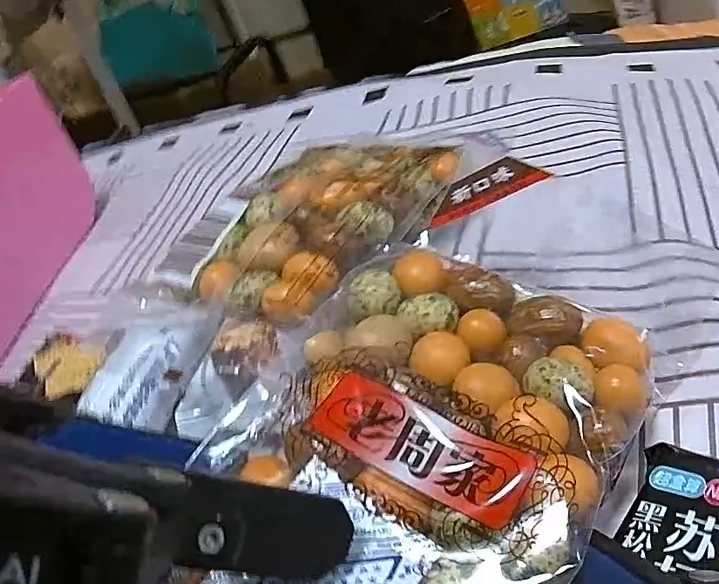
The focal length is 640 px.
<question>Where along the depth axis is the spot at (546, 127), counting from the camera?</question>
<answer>approximately 29.9 centimetres</answer>
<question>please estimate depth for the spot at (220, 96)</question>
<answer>approximately 139.2 centimetres</answer>
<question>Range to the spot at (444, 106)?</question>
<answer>approximately 34.8 centimetres</answer>
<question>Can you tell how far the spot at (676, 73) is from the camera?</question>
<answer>approximately 31.1 centimetres</answer>
